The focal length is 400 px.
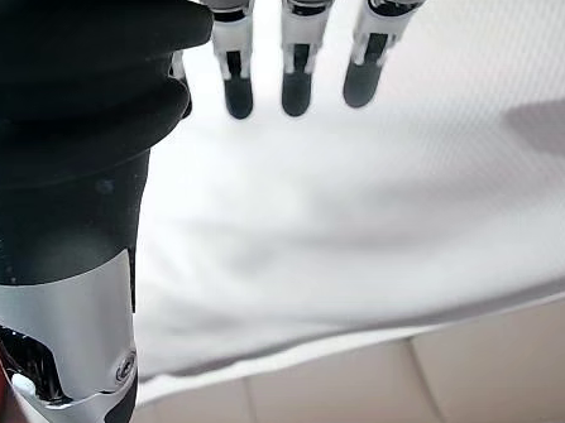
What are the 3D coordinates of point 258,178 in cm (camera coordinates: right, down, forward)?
(-1.6, -2.3, 27.5)

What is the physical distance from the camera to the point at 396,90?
217mm

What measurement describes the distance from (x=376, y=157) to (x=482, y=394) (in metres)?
0.222

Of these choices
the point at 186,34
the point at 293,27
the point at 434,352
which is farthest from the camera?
the point at 434,352

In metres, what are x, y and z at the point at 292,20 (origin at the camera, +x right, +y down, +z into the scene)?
(0.003, -0.064, 0.137)

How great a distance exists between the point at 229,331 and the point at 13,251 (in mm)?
350

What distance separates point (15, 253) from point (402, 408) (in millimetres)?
381

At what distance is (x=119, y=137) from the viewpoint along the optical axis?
0.188ft

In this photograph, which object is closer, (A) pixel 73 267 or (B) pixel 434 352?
(A) pixel 73 267

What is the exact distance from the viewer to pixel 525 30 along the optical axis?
18.5 centimetres

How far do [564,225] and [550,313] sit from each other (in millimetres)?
89

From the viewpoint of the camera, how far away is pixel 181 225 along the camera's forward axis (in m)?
0.321

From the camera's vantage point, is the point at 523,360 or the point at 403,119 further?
the point at 523,360

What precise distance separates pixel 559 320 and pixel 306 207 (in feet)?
0.609

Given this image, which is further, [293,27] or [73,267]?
[293,27]

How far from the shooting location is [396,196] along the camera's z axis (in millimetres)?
245

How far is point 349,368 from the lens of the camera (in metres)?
0.389

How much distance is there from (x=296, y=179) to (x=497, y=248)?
0.125 metres

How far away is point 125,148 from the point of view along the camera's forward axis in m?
0.059

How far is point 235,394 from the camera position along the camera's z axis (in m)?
0.489

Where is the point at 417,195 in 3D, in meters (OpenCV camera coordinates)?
(0.077, -0.010, 0.242)

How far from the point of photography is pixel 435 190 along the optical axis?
0.237 meters

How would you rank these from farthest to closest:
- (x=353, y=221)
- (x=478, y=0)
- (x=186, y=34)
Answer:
(x=353, y=221), (x=478, y=0), (x=186, y=34)
